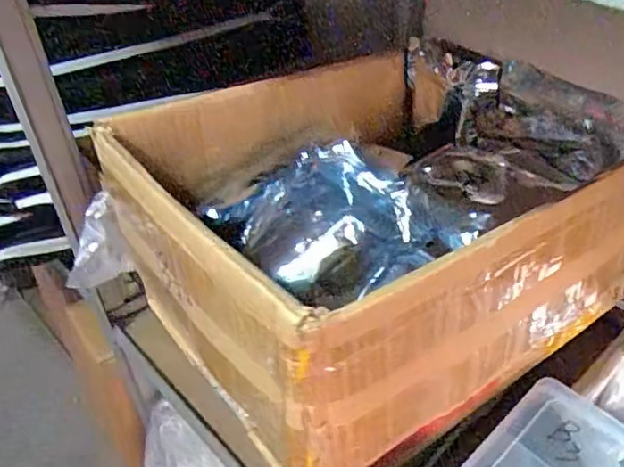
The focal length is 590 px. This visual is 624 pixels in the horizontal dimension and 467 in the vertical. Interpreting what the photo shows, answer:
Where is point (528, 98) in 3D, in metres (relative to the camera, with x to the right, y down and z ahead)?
(0.202, -0.127, 0.527)

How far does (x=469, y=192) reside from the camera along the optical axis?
0.49 meters

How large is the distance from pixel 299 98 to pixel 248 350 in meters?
0.29

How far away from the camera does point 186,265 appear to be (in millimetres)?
419

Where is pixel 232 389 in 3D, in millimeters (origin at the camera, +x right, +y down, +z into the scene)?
(-56, 113, 431)

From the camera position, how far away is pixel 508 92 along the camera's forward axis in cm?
54.3

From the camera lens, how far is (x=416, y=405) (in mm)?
386

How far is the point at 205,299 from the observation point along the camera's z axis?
1.356 ft

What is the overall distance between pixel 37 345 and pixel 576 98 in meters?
1.93

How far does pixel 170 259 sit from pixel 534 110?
1.136 feet

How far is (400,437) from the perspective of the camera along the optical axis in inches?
15.40

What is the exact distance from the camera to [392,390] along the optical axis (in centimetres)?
36.0

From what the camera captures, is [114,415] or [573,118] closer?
[573,118]

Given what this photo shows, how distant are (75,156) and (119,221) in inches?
5.62

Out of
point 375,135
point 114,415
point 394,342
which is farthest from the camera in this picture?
point 114,415

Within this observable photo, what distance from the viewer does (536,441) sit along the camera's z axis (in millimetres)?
423

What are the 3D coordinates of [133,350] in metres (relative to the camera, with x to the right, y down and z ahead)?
(-0.239, 0.159, 0.828)

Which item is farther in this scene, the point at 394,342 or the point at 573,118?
the point at 573,118

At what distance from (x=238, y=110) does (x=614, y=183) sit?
0.33m

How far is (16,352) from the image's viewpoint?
1.98 metres

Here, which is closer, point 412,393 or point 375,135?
point 412,393

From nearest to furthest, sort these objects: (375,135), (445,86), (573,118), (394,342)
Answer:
(394,342) < (573,118) < (445,86) < (375,135)

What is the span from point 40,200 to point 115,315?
0.657 ft
